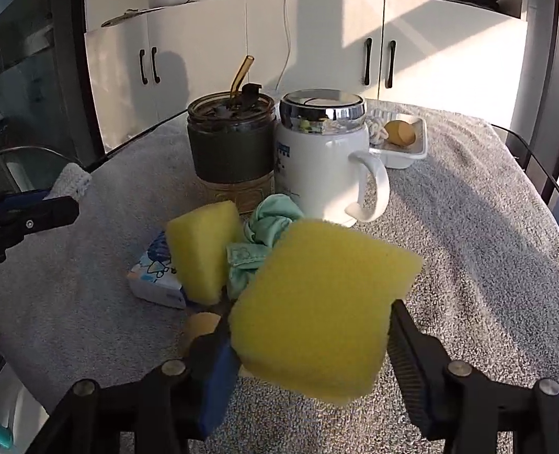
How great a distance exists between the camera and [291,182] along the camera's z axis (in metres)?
0.279

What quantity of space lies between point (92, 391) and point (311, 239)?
0.092 m

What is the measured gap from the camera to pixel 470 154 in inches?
17.18

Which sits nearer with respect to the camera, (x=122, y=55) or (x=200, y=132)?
(x=200, y=132)

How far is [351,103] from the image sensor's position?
247mm

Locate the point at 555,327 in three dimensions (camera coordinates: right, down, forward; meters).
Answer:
(0.222, 0.084, 0.180)

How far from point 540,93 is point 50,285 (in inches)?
40.55

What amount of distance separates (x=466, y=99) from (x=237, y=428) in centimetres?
86.8

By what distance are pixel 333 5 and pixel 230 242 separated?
758mm

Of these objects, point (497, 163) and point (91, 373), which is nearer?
point (91, 373)

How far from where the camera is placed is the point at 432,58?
2.195 feet

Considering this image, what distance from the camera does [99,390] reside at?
0.069 metres

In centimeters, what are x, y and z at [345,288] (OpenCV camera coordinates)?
(2.2, 2.1, 10.5)

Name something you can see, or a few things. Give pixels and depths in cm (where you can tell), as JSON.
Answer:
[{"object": "yellow sponge", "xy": [322, 313], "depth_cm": 10.0}, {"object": "white tray", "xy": [400, 153]}, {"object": "tissue pack", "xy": [157, 274], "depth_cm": 22.8}, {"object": "green scrunchie", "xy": [262, 239], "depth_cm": 22.1}]

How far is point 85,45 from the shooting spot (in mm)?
996

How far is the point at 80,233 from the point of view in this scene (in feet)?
1.052

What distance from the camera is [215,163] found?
0.962 feet

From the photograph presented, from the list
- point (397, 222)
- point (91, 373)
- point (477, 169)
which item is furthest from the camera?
point (477, 169)
